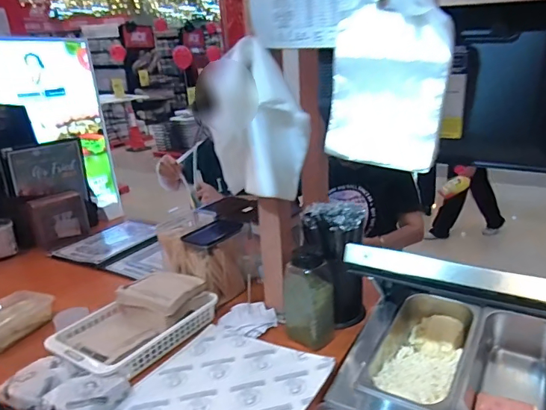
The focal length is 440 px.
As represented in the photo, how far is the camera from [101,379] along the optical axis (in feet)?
2.590

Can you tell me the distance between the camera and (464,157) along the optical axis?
0.745 metres

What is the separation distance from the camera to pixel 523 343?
89.4cm

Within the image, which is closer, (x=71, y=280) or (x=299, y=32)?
(x=299, y=32)

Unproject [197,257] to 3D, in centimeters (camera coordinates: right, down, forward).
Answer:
(-16.7, 12.0, 101.7)

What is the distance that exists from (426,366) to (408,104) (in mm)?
547

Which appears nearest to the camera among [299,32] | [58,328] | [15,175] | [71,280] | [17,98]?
[299,32]

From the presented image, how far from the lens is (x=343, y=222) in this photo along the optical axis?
0.903m

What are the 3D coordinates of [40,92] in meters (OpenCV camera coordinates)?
(-1.126, -0.548, 2.322)

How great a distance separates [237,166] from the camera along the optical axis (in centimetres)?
88.3

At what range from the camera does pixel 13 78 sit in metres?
2.189

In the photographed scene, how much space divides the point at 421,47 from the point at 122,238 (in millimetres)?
1157

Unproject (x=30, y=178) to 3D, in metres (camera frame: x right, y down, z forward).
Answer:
(-0.730, -0.076, 1.433)

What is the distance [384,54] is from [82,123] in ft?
7.211

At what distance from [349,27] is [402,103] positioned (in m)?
0.141

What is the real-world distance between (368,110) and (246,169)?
0.274 meters

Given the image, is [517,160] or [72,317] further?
[72,317]

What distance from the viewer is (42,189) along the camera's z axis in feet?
4.839

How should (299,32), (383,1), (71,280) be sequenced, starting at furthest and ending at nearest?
(71,280) > (299,32) > (383,1)

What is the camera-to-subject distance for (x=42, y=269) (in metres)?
1.271

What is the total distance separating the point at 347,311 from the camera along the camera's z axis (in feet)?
3.193

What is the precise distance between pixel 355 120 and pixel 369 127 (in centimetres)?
2.6

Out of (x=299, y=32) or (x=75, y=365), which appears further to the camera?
(x=75, y=365)
